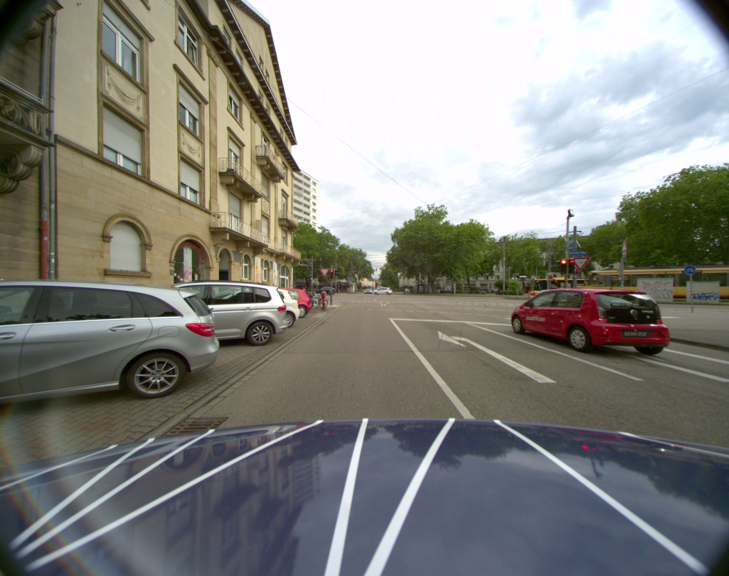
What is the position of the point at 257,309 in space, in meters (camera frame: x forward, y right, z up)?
(6.55, -2.78, -0.47)

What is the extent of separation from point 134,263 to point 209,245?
4.56 meters

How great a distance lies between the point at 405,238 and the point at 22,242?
5326cm

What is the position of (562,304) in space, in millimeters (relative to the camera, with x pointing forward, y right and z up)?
(6648, 5119, -359)

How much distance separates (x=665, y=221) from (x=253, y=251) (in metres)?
66.6

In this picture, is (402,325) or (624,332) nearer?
(624,332)

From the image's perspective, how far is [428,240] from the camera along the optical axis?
53732 millimetres

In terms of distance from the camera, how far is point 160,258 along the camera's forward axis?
10913 millimetres

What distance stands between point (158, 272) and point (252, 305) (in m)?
7.38

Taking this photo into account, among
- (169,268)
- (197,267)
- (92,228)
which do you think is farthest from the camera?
(197,267)

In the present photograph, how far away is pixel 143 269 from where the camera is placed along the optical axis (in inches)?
399

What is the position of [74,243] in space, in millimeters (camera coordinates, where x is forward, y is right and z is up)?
(7723, -8799, 1420)

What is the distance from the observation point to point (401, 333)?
29.5ft

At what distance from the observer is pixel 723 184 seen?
121 feet

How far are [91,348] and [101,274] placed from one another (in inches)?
307

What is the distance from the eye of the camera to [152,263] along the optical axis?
34.4 ft

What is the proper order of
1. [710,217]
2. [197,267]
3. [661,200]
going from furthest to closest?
[661,200]
[710,217]
[197,267]

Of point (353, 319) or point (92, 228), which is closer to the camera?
point (92, 228)

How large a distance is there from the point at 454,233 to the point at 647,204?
97.8 ft

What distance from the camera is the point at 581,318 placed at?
5.72 metres

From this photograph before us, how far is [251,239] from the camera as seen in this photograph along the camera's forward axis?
17213mm

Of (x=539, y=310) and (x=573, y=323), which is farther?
(x=539, y=310)

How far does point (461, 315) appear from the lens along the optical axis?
1450 cm
